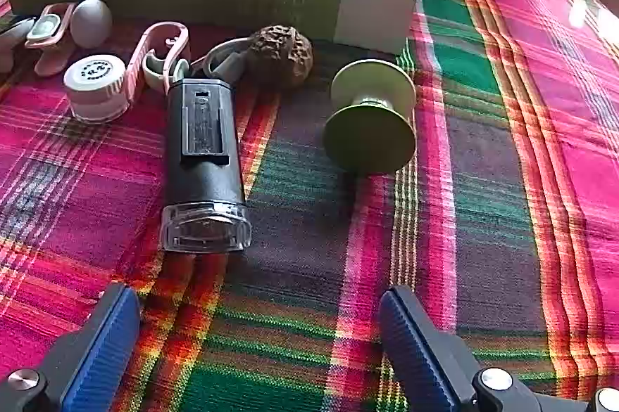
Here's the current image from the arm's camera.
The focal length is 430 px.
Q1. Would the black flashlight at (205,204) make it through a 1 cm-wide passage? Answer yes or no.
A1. no

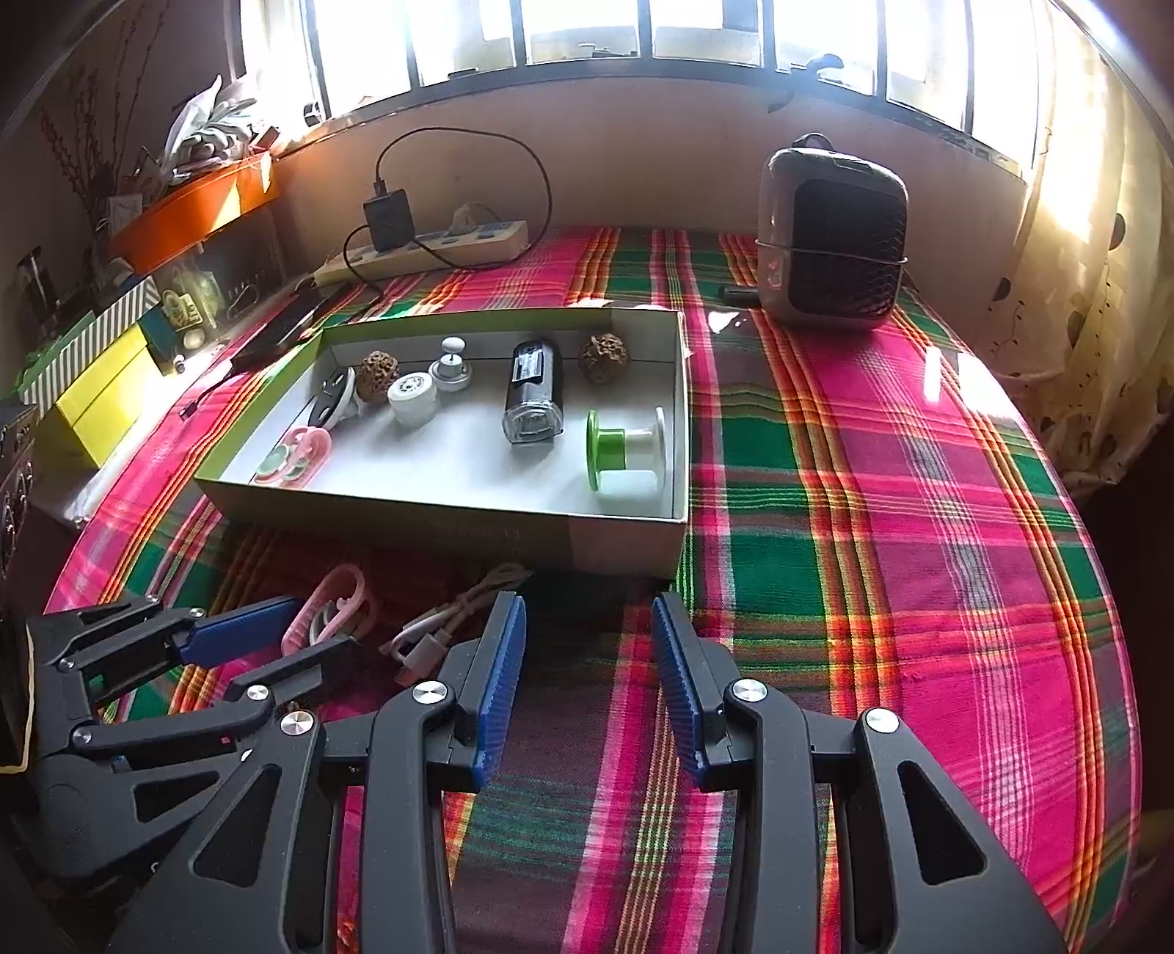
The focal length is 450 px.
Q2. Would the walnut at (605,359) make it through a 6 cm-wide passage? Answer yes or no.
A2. yes

